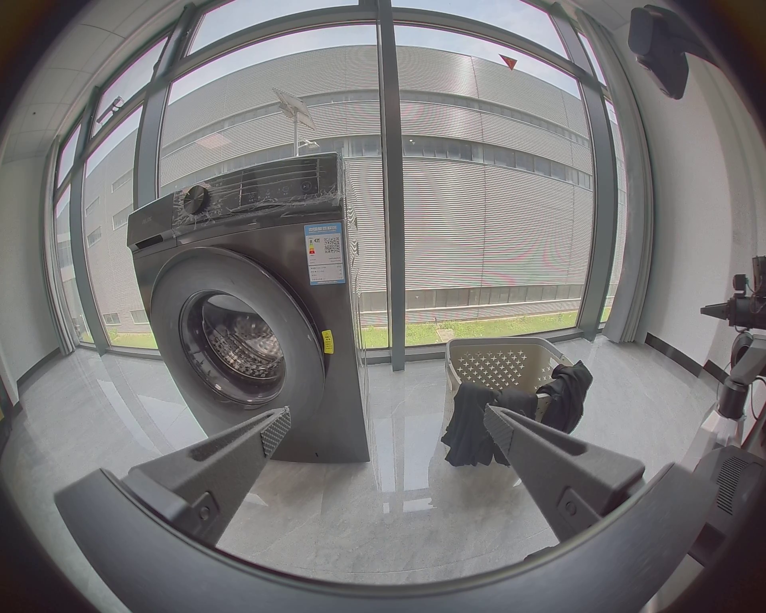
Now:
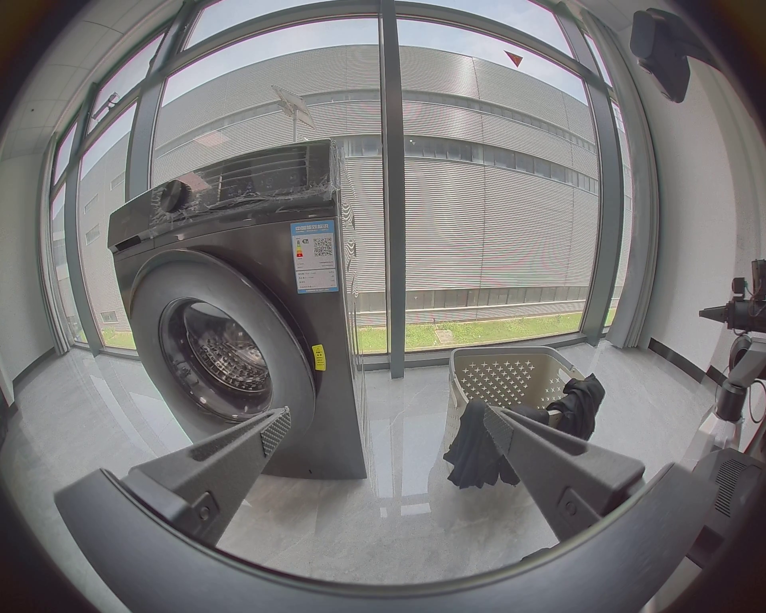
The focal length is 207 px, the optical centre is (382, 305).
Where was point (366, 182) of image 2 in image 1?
[367, 182]
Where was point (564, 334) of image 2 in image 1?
[560, 329]
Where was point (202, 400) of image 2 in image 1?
[218, 387]
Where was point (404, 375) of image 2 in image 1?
[405, 368]
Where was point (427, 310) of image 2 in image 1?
[429, 309]
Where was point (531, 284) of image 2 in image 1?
[527, 280]
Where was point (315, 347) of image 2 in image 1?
[324, 332]
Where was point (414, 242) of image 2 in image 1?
[416, 240]
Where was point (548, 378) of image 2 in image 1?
[540, 368]
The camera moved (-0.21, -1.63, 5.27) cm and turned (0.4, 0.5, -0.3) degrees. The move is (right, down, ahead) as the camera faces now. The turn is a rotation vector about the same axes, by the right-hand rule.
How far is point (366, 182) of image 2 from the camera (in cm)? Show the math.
Same point in image 1: (367, 182)
Lens distortion: too large to triangulate
Depth ≈ 83.5 cm
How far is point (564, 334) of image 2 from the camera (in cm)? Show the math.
Same point in image 1: (560, 329)
Lens distortion: too large to triangulate
Depth ≈ 121.9 cm
